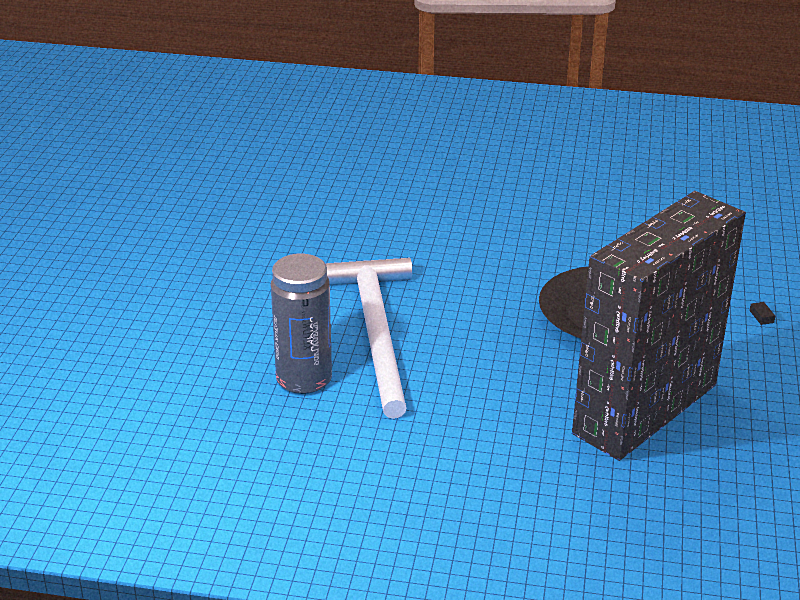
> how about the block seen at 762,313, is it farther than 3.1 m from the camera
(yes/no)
No
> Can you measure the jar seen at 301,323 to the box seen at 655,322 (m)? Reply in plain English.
I'd say 0.36 m.
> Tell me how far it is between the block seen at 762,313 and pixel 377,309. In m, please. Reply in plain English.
Estimated: 0.45 m.
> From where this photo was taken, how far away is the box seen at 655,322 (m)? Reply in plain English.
Close to 1.32 m.
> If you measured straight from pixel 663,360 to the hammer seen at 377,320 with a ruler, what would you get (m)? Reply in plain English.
Just about 0.34 m.
